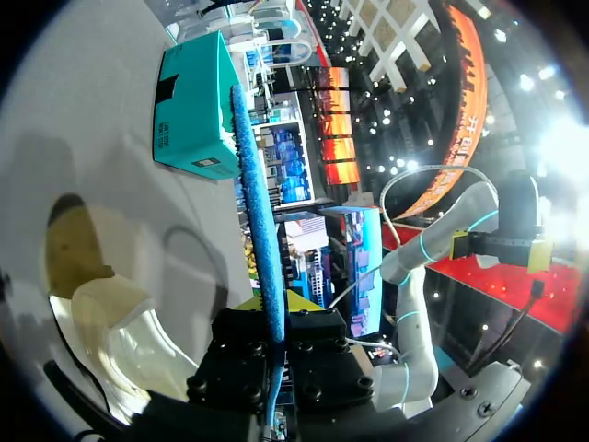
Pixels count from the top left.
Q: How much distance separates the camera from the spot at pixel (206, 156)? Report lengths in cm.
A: roughly 34.2 cm
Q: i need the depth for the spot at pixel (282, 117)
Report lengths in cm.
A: roughly 588.6 cm
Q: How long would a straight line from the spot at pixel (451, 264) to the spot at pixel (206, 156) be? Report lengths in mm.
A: roughly 4342 mm
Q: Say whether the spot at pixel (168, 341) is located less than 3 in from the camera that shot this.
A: nope
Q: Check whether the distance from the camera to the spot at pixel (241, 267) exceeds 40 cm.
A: yep
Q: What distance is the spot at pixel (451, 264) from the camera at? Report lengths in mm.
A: roughly 2809 mm
